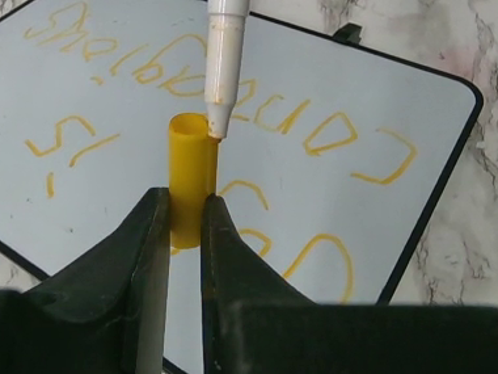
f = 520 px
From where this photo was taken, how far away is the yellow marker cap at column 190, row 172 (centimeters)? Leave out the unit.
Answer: 13
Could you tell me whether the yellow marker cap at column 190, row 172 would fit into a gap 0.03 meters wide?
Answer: Yes.
